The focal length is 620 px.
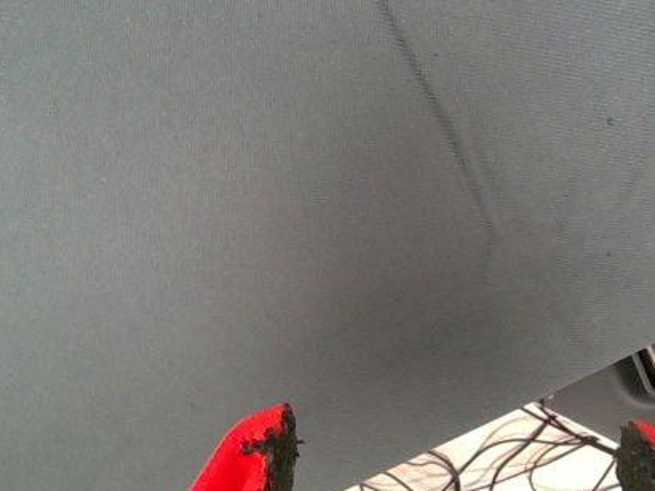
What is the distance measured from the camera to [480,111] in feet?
0.63

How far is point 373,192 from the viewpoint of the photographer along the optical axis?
202 mm

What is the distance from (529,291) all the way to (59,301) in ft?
0.52

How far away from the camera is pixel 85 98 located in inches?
7.64

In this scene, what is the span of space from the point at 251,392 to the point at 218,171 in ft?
0.26

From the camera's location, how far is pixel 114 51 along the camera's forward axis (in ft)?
0.62

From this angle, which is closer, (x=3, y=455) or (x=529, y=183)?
(x=529, y=183)

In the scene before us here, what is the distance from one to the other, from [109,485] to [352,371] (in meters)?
0.10

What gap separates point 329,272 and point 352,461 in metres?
0.08

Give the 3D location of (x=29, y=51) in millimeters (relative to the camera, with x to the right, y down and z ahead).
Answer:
(-84, -55, 190)

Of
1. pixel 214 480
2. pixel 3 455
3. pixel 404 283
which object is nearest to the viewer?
pixel 214 480

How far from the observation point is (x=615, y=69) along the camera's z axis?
188 mm

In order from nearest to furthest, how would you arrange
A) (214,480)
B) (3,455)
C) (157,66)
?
(214,480), (157,66), (3,455)

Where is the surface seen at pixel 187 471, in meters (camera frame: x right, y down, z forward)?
(-0.052, 0.085, 0.234)

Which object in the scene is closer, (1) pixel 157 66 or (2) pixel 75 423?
(1) pixel 157 66

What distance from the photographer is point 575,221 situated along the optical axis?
203 millimetres

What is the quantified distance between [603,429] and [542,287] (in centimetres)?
78.1

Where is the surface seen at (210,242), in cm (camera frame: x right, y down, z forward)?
(-3.7, -0.1, 20.8)

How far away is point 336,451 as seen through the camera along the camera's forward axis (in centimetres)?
23.2

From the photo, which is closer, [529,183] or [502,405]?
[529,183]

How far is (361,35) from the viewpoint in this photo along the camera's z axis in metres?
0.19

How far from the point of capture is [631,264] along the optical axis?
0.682 ft

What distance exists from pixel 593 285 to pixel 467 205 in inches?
2.19
